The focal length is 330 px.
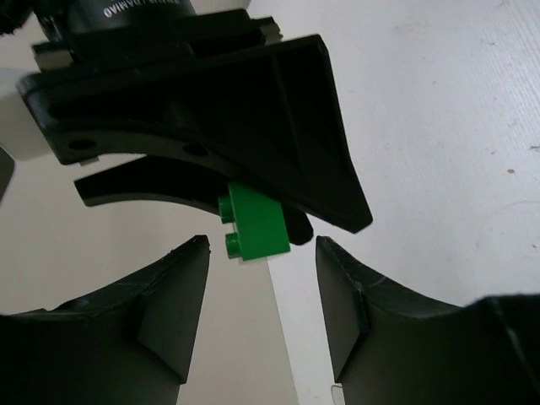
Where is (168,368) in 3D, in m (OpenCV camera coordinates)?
(-0.030, 0.047, 0.096)

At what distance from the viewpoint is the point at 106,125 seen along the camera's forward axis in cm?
9.4

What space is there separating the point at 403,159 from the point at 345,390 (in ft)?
1.18

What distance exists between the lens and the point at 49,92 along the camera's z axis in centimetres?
8.7

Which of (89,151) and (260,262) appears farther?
(260,262)

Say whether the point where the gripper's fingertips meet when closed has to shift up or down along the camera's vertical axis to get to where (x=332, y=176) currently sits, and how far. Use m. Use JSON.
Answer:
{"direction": "up", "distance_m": 0.029}

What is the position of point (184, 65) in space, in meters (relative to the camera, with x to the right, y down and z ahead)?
(-0.028, -0.045, 0.104)

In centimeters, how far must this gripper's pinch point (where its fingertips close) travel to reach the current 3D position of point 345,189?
4.5

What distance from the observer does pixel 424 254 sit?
1.265 ft

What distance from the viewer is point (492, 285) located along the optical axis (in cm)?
32.2

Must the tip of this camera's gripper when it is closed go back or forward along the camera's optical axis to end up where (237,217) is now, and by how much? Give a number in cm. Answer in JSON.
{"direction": "back", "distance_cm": 2.0}

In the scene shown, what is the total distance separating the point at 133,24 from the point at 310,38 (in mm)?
64

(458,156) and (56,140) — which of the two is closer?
(56,140)

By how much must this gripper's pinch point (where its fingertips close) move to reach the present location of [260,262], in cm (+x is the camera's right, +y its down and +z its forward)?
(-1.9, 9.9, 53.6)

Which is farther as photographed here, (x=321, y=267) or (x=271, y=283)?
(x=271, y=283)

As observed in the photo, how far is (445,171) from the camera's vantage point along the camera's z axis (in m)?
0.36

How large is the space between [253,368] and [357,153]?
42.4 centimetres

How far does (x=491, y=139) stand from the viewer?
0.32 m

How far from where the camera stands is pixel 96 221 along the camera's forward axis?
0.56 metres

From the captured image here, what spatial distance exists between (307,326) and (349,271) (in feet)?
1.74

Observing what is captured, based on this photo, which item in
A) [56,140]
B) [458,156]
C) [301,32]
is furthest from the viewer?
[301,32]

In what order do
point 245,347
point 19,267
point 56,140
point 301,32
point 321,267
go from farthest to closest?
point 245,347 → point 301,32 → point 19,267 → point 321,267 → point 56,140

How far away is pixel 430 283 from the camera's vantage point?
38.0 centimetres

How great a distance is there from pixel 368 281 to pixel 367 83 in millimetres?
416

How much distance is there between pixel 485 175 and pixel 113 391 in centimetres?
36.0

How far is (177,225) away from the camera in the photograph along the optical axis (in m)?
0.63

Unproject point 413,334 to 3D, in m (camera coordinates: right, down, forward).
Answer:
(0.020, 0.018, 0.047)
